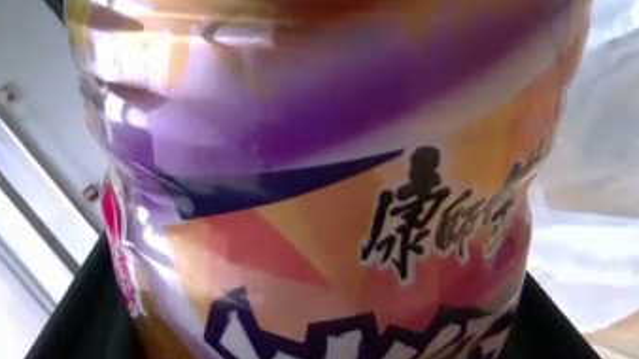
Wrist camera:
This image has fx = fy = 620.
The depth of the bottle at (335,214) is 6.8 cm.
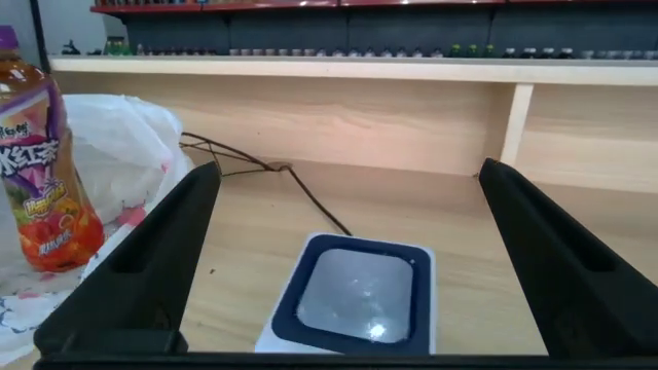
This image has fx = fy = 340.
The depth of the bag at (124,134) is 39.2 cm.
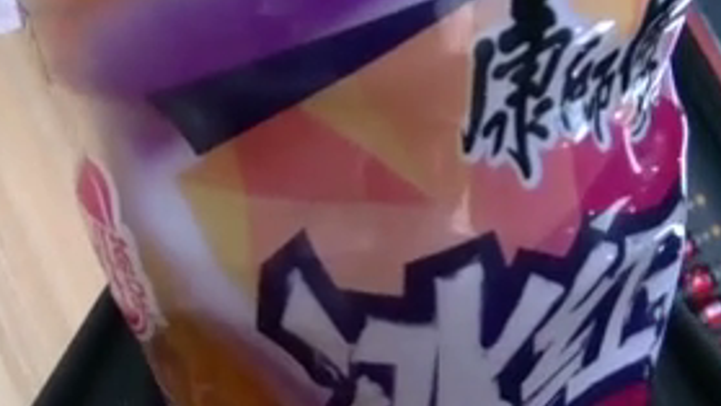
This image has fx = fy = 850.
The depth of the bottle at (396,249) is 6.5 cm.
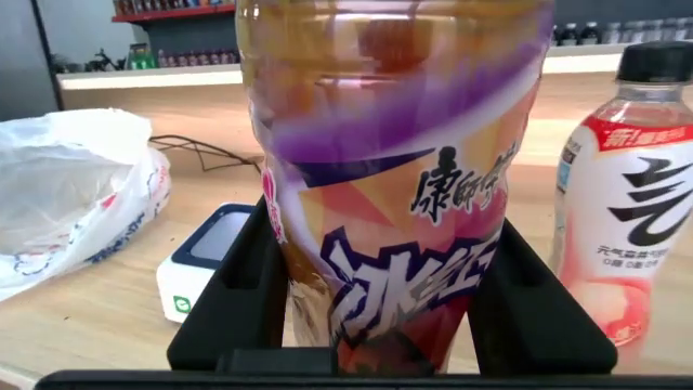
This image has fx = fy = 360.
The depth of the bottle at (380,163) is 6.4 cm.
